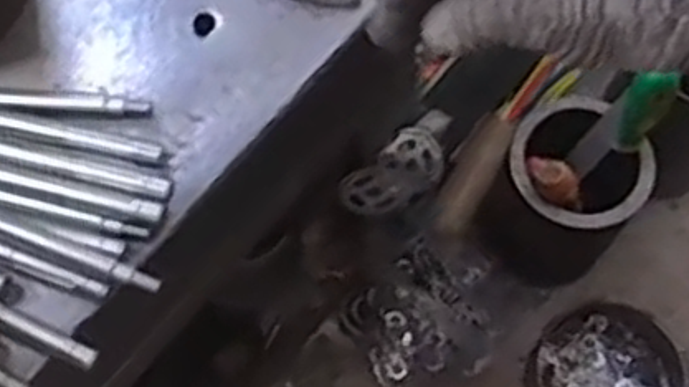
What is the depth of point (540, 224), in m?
0.840
